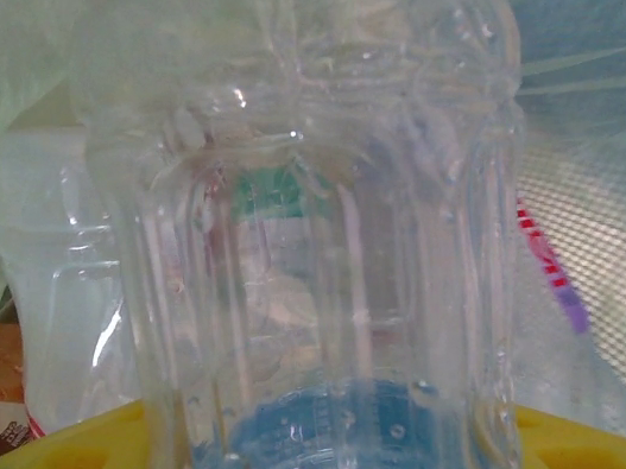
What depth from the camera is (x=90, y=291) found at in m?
0.135

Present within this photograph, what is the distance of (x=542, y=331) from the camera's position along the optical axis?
0.169m

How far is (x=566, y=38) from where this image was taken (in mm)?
123

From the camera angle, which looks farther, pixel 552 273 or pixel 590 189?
pixel 552 273

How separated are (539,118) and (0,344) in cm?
20.3

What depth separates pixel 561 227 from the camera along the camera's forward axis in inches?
6.18

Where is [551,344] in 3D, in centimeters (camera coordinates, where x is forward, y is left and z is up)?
(16.8, -8.8, -4.1)

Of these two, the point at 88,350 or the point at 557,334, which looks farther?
the point at 557,334

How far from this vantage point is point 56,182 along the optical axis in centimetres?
12.8

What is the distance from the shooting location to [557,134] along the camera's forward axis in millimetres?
141

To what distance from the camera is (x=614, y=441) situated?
0.069m

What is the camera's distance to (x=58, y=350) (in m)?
0.138

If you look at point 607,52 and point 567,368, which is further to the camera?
point 567,368

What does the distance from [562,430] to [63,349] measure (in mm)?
130

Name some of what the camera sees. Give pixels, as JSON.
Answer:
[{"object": "clear ribbed plastic bottle", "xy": [326, 296]}]

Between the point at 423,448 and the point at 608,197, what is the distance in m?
0.127

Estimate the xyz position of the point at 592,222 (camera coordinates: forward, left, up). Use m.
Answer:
(0.149, -0.091, 0.004)
